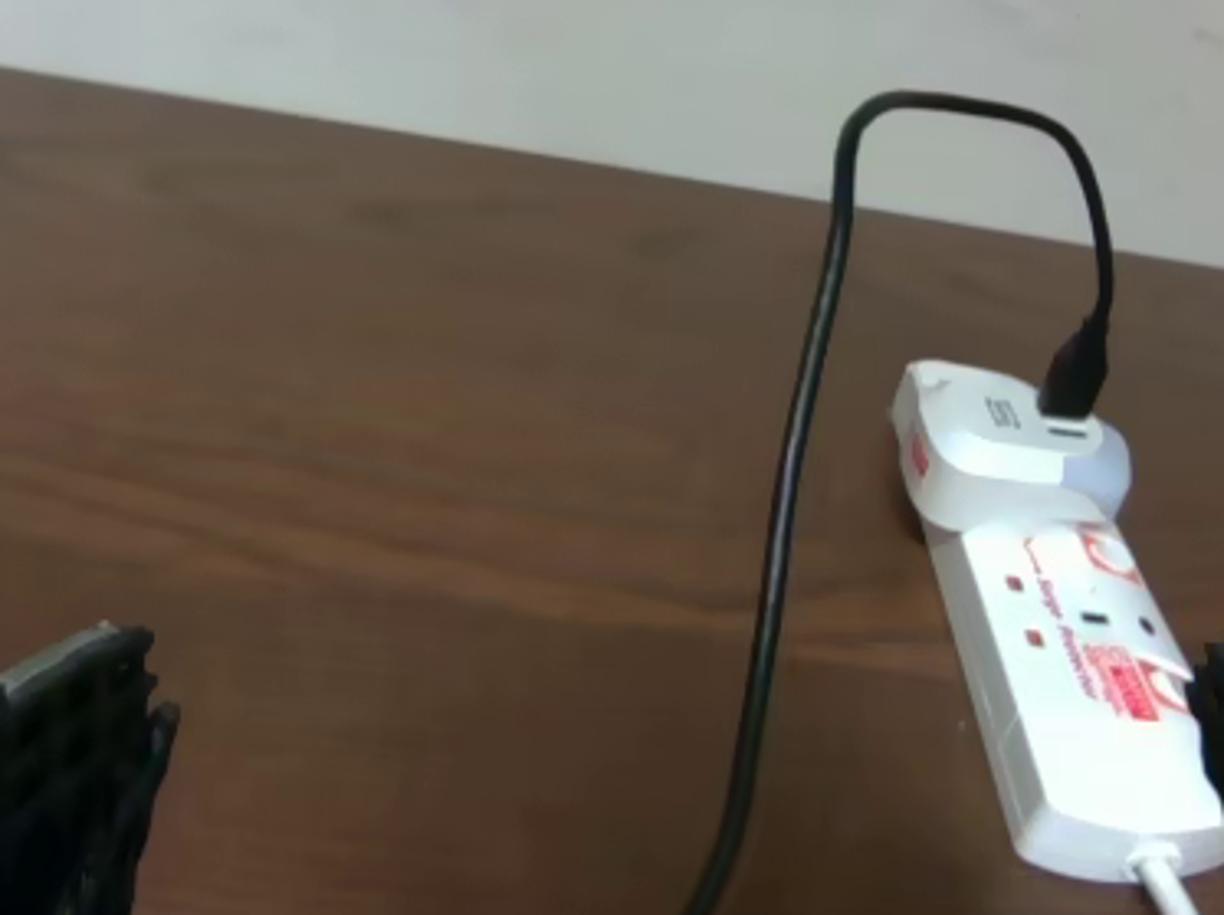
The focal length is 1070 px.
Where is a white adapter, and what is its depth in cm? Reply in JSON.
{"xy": [1077, 673], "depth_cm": 29.0}
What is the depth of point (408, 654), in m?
0.300
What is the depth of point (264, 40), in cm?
58.8
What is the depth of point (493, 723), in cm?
28.5
